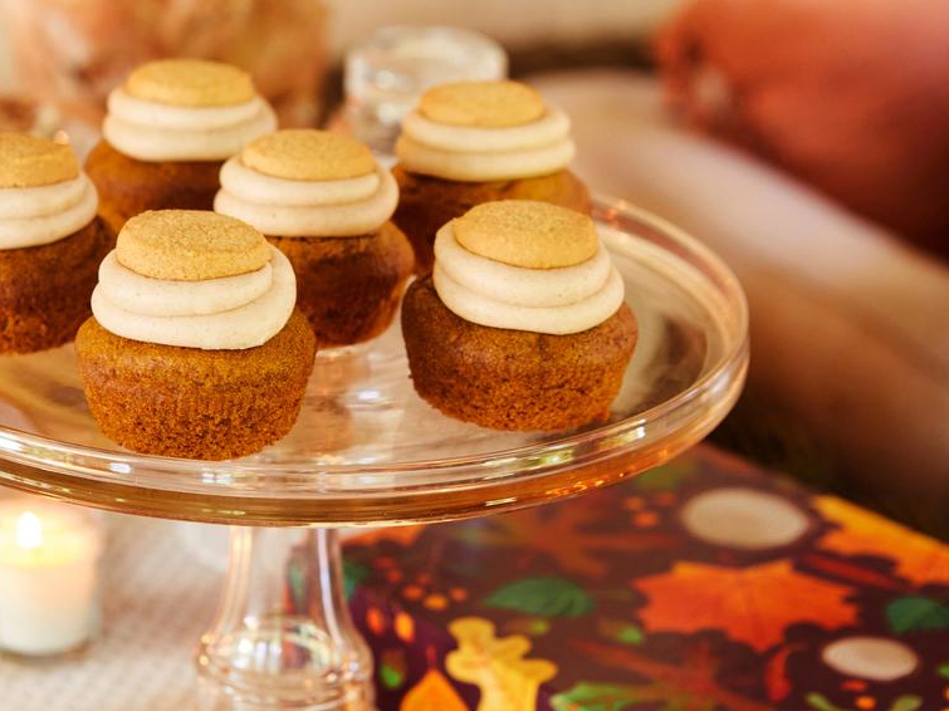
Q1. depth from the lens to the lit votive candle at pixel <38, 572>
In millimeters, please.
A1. Roughly 847 mm.

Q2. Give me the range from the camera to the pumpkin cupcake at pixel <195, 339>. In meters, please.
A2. Roughly 0.672 m.

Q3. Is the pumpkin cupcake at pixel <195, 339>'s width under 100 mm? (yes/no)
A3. Yes.

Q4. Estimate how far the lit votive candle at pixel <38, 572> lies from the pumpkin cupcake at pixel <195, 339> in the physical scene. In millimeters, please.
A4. Roughly 194 mm.

